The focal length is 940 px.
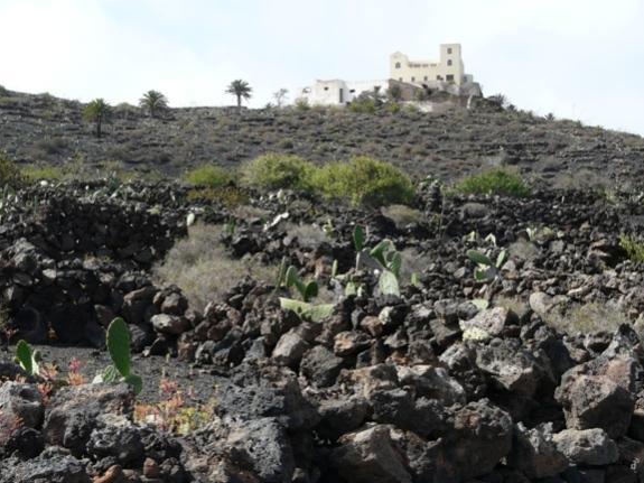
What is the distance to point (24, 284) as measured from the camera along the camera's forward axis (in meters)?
11.1

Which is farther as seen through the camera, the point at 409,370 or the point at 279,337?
the point at 279,337

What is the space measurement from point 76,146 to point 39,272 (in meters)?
43.9

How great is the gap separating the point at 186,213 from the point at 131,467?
729 inches

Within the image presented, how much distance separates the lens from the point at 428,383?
6471 mm

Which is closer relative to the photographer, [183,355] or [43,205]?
[183,355]

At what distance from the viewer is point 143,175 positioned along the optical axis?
45.4 metres

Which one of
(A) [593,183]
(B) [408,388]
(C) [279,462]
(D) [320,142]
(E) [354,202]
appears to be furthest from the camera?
(D) [320,142]

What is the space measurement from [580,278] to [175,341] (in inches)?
270

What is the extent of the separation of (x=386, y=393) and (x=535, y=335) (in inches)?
111

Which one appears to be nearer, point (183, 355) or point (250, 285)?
point (183, 355)

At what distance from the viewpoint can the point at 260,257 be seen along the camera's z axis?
52.8 ft

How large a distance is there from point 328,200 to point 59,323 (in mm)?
24626

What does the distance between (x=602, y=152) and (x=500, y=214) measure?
32.4m

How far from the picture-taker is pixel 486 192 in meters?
40.7

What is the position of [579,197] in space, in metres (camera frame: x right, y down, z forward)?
(11.19, -1.90, 41.33)

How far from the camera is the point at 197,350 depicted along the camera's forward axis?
9.13 metres

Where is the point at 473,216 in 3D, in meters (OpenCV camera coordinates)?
(4.74, -0.78, 29.75)

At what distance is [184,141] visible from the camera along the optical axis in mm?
57907

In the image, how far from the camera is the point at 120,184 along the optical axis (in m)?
32.0

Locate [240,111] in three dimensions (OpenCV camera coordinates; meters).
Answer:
(-6.65, -10.57, 76.42)

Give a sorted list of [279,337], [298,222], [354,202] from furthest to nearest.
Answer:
[354,202], [298,222], [279,337]

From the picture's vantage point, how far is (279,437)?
491cm
